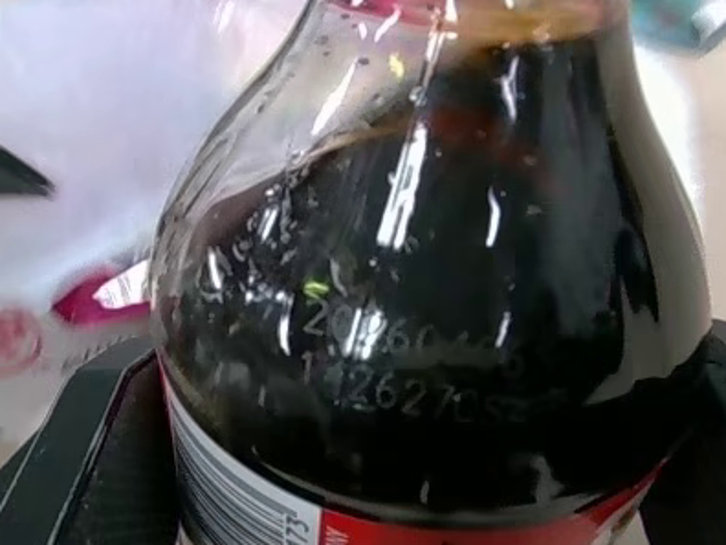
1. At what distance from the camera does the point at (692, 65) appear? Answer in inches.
11.7 inches.
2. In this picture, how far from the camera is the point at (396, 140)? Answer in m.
Around 0.063 metres.
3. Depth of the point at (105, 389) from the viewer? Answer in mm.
Looks like 73 millimetres.
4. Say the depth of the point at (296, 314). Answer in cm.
I'd estimate 6.2 centimetres.
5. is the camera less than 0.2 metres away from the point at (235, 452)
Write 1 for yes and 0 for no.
1
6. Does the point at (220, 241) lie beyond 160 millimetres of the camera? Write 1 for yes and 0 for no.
0
